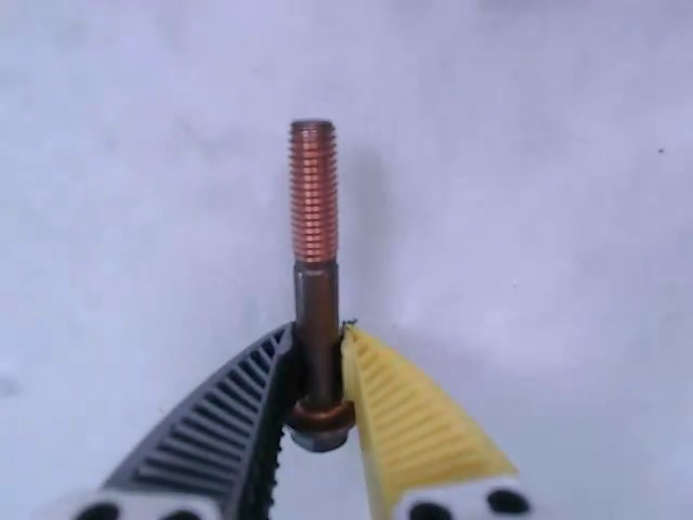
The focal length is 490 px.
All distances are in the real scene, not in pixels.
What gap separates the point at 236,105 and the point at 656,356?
140 millimetres

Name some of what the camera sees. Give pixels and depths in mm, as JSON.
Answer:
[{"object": "copper bolt", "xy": [312, 217], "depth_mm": 115}]

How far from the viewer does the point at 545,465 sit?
0.17m

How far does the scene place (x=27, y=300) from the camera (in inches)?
6.30

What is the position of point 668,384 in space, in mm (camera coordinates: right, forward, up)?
(98, 150, -37)

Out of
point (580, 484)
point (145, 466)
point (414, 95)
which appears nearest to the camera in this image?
point (145, 466)

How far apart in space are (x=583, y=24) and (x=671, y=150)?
0.04 meters

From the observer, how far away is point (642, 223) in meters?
0.13

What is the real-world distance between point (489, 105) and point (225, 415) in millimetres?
93

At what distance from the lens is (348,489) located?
0.18 m

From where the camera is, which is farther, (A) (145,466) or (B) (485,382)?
(B) (485,382)

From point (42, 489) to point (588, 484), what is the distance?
0.21m

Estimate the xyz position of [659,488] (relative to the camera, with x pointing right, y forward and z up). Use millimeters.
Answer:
(107, 167, -77)

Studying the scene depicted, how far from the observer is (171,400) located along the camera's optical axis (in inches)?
6.78

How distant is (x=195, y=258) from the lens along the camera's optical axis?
0.15 meters

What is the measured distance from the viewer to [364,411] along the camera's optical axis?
106mm

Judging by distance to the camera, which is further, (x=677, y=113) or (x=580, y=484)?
(x=580, y=484)

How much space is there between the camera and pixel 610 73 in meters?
0.12
